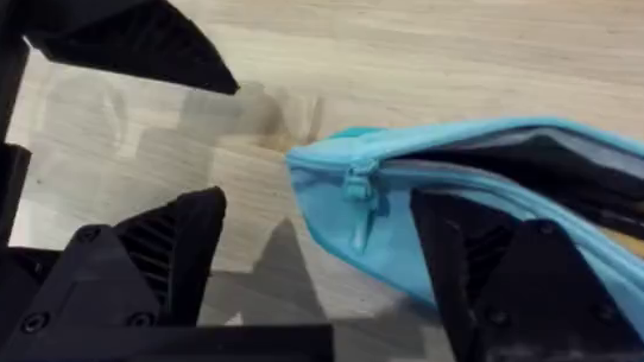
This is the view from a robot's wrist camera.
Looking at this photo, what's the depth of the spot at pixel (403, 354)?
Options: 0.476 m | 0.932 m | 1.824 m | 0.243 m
0.243 m
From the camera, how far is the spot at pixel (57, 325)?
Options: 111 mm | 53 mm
111 mm
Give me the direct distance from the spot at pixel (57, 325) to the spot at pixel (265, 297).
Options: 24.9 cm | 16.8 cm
16.8 cm
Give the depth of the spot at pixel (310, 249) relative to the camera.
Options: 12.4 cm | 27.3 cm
27.3 cm
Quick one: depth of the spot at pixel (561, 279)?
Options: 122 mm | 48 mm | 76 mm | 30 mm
122 mm
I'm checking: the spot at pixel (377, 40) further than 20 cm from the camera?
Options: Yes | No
Yes
